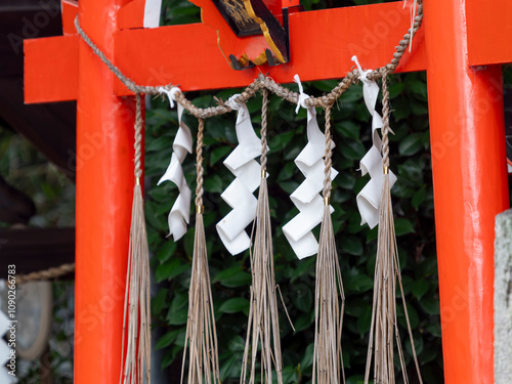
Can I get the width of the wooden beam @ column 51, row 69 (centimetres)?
10.9
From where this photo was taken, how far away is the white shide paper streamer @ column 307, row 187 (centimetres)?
154.2
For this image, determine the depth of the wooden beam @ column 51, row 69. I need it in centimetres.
185.9
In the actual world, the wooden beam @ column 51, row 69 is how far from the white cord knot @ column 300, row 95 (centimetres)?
60.2
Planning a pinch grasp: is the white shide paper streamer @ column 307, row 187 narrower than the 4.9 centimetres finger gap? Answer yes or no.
No.
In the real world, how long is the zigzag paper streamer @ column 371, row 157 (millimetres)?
283
